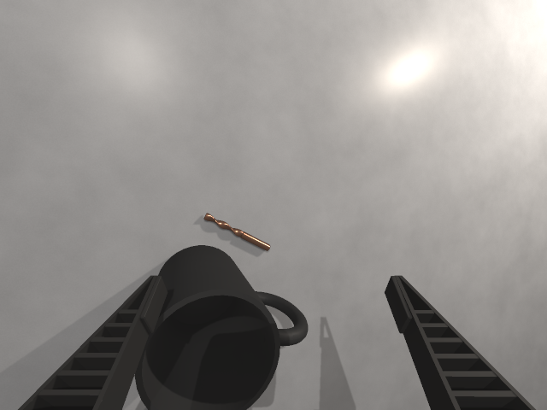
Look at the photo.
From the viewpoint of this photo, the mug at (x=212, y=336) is 218 mm away.
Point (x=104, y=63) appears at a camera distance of 208 mm.
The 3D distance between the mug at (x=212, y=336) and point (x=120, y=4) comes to 270 mm.
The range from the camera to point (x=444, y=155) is 326 mm.
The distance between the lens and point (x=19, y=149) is 195 mm.
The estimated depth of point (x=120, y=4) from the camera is 209 mm.
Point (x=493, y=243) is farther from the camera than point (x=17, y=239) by 167 mm.
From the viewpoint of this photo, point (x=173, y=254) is 233 mm away.
